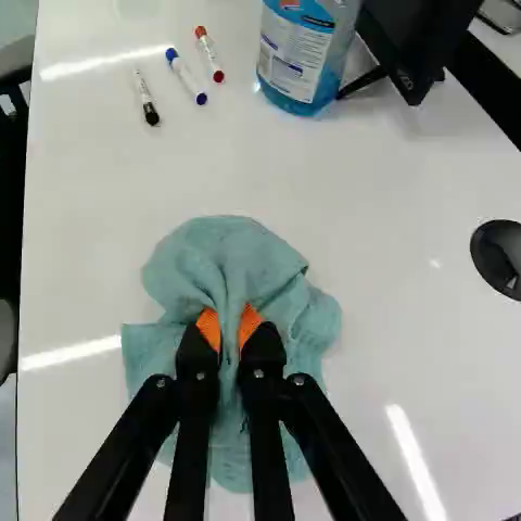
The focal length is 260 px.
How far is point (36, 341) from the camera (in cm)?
25.3
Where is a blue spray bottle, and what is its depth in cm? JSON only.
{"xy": [302, 54], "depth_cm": 27.6}
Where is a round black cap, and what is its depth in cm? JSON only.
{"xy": [515, 261], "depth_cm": 25.2}
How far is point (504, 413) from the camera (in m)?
0.208
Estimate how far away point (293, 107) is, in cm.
33.3
